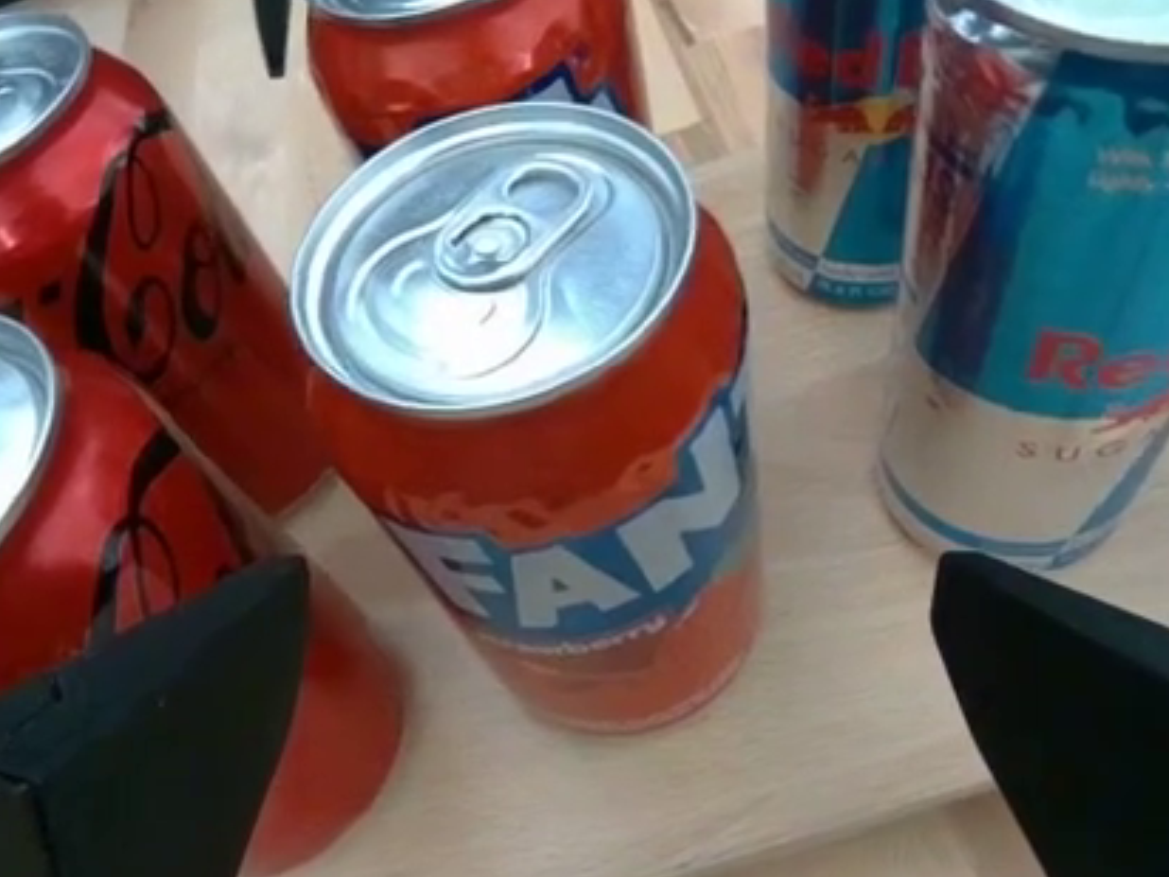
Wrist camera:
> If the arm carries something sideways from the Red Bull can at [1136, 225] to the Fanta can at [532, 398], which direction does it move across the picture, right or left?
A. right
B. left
B
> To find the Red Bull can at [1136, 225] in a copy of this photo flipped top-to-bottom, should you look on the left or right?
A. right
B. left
A
